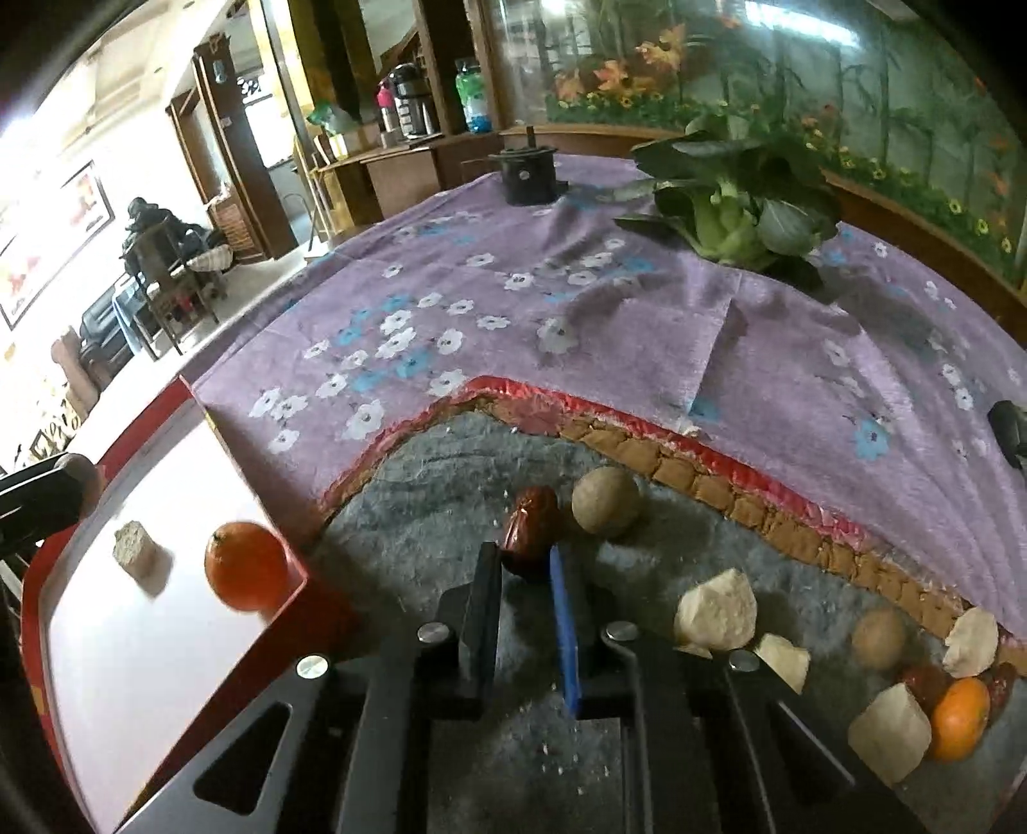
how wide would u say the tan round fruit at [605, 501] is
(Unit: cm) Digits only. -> 2.3
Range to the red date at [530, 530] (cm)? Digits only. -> 12.2
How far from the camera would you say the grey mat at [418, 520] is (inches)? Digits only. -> 5.6
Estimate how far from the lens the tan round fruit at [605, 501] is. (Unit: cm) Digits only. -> 11.8
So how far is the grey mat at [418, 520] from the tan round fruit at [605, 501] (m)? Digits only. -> 0.069
